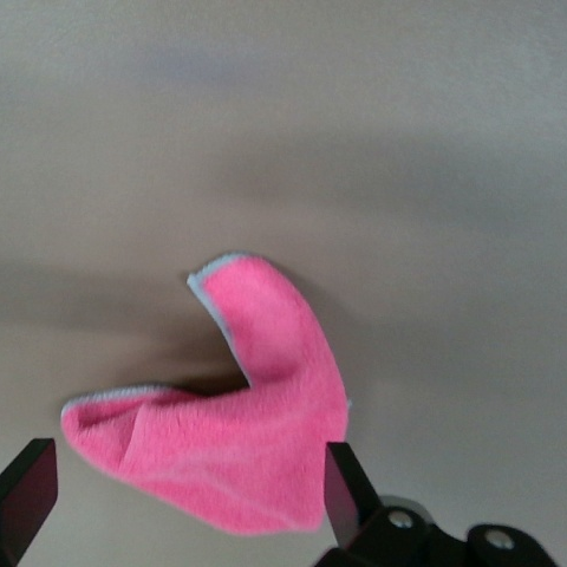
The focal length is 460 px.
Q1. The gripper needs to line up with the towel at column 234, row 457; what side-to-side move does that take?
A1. Right by 0.017 meters.

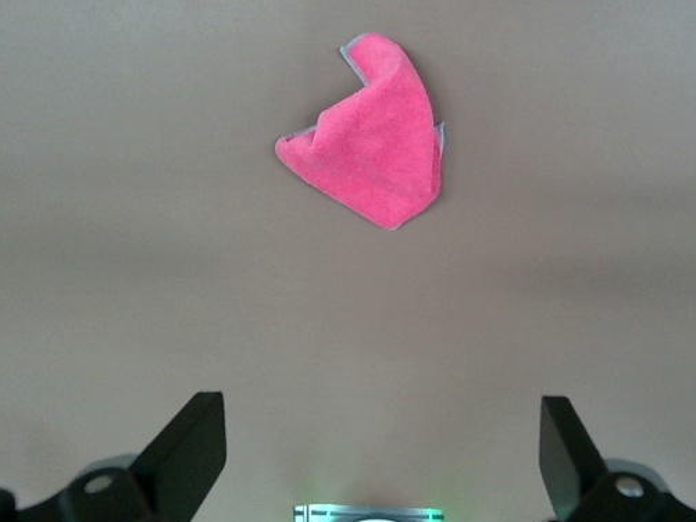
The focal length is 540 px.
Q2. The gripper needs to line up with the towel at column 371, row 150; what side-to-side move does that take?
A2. Left by 0.037 meters.

